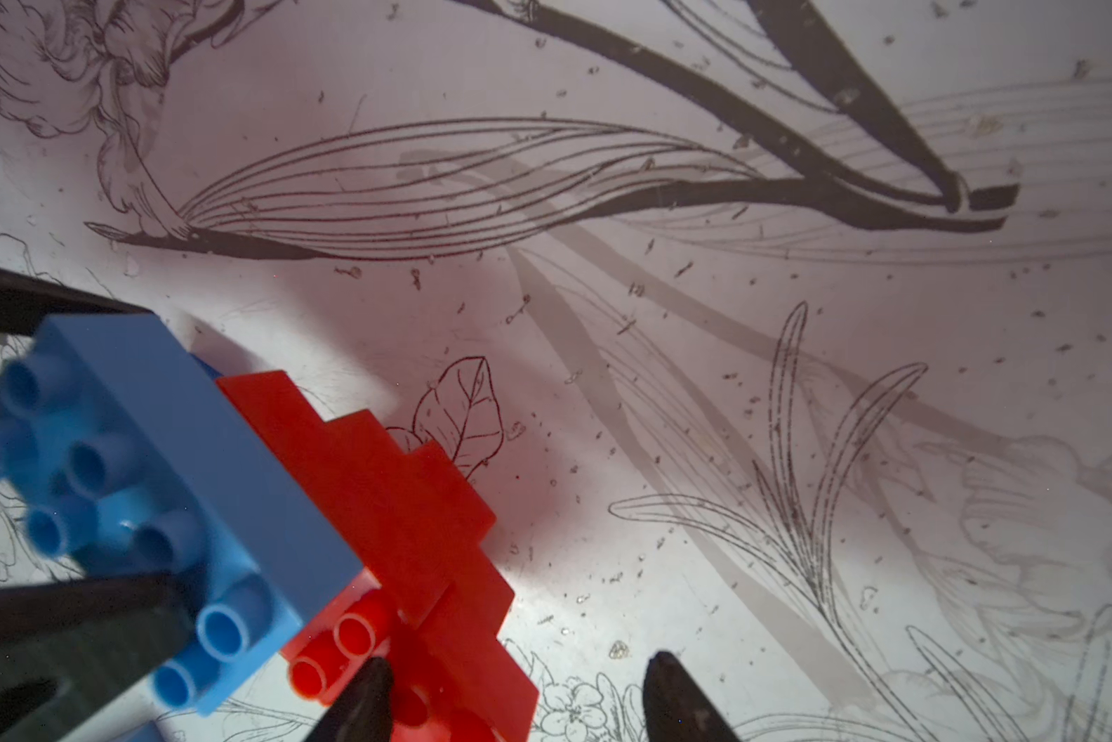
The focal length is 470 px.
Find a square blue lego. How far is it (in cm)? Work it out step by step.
Location: (149, 481)
Edge pixels: (31, 350), (278, 649)
Size in pixels = √((278 - 31)² + (649 - 350)²) = 388 px
Real size ≈ 5.9 cm
Depth = focal length × real size / size in pixels = 470 × 5.9 / 388 = 7.1 cm
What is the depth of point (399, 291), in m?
0.146
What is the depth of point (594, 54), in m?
0.122
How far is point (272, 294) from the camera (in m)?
0.156
